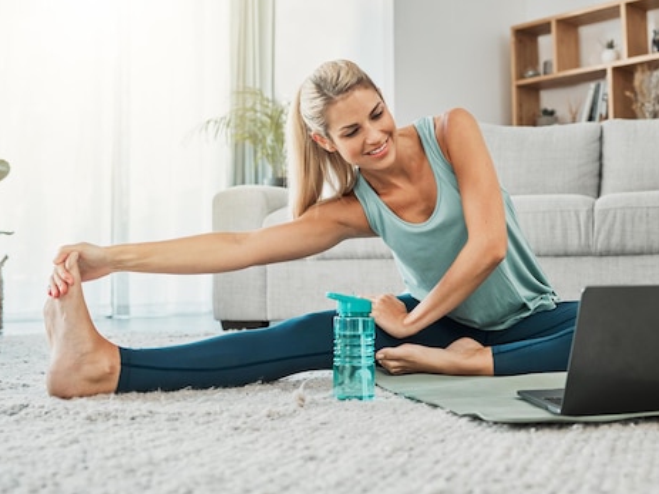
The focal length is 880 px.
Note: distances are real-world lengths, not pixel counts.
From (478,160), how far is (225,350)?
1.85 ft

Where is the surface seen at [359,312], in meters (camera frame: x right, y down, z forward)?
(0.05, 0.10, 1.36)

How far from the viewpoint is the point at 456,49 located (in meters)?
5.16

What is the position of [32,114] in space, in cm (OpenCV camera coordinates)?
(-142, -63, 424)

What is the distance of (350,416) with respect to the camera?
1.25m

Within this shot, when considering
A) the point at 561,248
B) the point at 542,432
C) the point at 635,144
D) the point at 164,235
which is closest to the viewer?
the point at 542,432

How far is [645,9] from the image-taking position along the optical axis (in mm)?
4917

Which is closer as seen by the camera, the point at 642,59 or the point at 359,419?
the point at 359,419

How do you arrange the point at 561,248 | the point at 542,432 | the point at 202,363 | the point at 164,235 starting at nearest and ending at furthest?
the point at 542,432 → the point at 202,363 → the point at 561,248 → the point at 164,235

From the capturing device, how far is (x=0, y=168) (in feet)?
11.9

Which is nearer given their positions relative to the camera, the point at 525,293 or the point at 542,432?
the point at 542,432

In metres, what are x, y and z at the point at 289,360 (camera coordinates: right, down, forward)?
(-0.07, 0.20, 1.58)

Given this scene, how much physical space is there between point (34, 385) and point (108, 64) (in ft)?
10.2

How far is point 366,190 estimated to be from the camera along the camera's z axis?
1.66 meters

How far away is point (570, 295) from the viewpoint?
9.80 ft

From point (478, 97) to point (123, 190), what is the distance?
221 centimetres

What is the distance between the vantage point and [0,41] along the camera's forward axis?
4.16 m

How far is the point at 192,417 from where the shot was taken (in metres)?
1.25

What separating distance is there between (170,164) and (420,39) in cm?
158

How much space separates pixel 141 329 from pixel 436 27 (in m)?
2.61

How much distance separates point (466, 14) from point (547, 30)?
22.4 inches

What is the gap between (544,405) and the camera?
1.20 metres

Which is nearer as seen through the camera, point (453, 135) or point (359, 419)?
point (359, 419)
